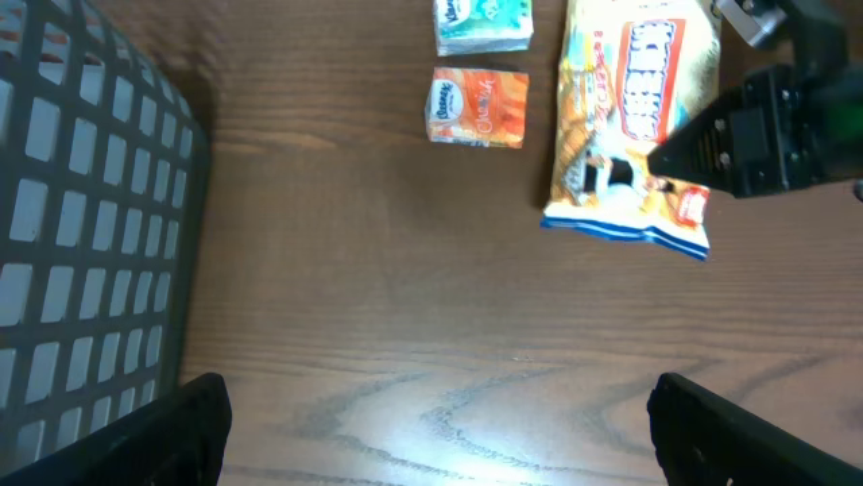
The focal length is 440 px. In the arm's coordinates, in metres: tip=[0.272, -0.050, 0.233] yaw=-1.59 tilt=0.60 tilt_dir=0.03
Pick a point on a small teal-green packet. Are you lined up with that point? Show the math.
Small teal-green packet: at (480, 26)
Spot straight below the gripper: (441, 333)
Offset right in the image ≈ 0.028 m
Offset up in the image ≈ 0.233 m
Image right, in the arm's axes = (cos(yaw), sin(yaw)) = (cos(-1.59), sin(-1.59)) = (-0.019, -1.000)
Image up, in the arm's axes = (-sin(yaw), cos(yaw)) = (1.000, -0.019)
Move = offset right · image right + offset up · image up = 0.028 · (-0.019, -1.000) + 0.233 · (1.000, -0.019) = (0.232, -0.032) m
New position = tip + move = (0.272, -0.050) + (0.232, -0.032) = (0.504, -0.082) m
Length of the move = √(0.232² + (-0.032)²) = 0.234 m
Lined up (within 0.02 m)? 0.234 ≥ 0.02, so no
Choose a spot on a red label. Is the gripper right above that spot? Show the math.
Red label: at (651, 41)
Spot straight below the gripper: (441, 333)
Offset right in the image ≈ 0.155 m
Offset up in the image ≈ 0.218 m
Image right, in the arm's axes = (cos(yaw), sin(yaw)) = (cos(-1.59), sin(-1.59)) = (-0.019, -1.000)
Image up, in the arm's axes = (-sin(yaw), cos(yaw)) = (1.000, -0.019)
Move = offset right · image right + offset up · image up = 0.155 · (-0.019, -1.000) + 0.218 · (1.000, -0.019) = (0.215, -0.159) m
New position = tip + move = (0.272, -0.050) + (0.215, -0.159) = (0.487, -0.209) m
Length of the move = √(0.215² + (-0.159)²) = 0.267 m
Lined up (within 0.02 m)? 0.267 ≥ 0.02, so no
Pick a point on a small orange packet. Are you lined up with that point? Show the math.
Small orange packet: at (478, 96)
Spot straight below the gripper: (441, 333)
Offset right in the image ≈ 0.026 m
Offset up in the image ≈ 0.177 m
Image right, in the arm's axes = (cos(yaw), sin(yaw)) = (cos(-1.59), sin(-1.59)) = (-0.019, -1.000)
Image up, in the arm's axes = (-sin(yaw), cos(yaw)) = (1.000, -0.019)
Move = offset right · image right + offset up · image up = 0.026 · (-0.019, -1.000) + 0.177 · (1.000, -0.019) = (0.177, -0.029) m
New position = tip + move = (0.272, -0.050) + (0.177, -0.029) = (0.449, -0.079) m
Length of the move = √(0.177² + (-0.029)²) = 0.179 m
Lined up (within 0.02 m)? 0.179 ≥ 0.02, so no
